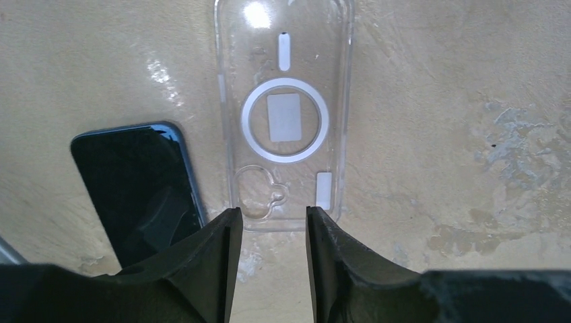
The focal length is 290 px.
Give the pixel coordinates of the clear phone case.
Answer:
(284, 114)

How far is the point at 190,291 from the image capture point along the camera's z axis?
71 millimetres

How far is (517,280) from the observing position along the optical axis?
0.106 feet

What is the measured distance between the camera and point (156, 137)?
0.591ft

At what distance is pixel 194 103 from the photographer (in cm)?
17.9

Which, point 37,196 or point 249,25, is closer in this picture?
point 249,25

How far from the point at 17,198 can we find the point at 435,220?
0.998ft

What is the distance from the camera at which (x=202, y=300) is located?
80 mm

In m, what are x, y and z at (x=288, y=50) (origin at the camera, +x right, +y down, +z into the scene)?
(-0.001, -0.066, 0.167)

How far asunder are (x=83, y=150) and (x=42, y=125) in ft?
0.10

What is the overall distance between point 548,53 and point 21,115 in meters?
0.33

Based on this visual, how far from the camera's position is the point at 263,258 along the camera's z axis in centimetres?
22.7

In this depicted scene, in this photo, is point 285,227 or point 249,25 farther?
point 285,227

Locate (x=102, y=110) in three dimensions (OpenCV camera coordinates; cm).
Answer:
(-11.7, -3.4, 17.9)

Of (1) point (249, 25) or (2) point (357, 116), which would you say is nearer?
(1) point (249, 25)

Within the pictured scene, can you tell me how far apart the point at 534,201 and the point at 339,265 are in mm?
218

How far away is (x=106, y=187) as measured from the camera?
19.2cm

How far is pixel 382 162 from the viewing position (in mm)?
197
